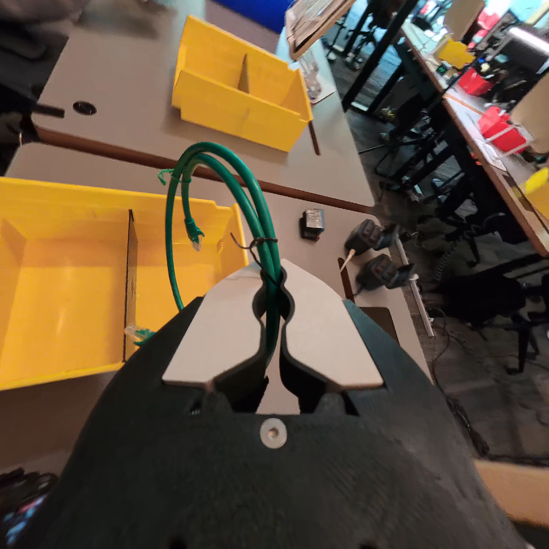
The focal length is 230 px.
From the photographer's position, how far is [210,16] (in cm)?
74.2

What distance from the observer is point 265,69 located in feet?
1.953

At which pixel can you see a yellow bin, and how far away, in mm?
(59, 282), 309 mm

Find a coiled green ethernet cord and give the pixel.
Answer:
(237, 193)

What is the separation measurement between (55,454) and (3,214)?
28.1 centimetres

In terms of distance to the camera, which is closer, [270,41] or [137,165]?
[137,165]

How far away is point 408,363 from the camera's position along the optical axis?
0.071 metres

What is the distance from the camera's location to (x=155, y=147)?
45.3 centimetres

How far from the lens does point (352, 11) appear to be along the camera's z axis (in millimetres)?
3641

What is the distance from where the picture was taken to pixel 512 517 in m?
0.189

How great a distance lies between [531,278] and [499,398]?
140.1 cm

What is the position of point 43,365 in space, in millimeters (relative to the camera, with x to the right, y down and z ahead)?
(-272, 107, 271)

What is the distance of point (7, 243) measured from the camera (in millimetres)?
280

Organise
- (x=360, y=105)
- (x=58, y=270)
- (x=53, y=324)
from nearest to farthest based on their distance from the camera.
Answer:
(x=53, y=324)
(x=58, y=270)
(x=360, y=105)

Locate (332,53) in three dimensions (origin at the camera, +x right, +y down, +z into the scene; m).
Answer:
(0.782, -3.001, 3.125)

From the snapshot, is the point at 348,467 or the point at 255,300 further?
the point at 255,300

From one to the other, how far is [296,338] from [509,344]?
8.792 ft

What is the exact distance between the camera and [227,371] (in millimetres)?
67

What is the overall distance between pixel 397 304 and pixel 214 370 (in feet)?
1.870
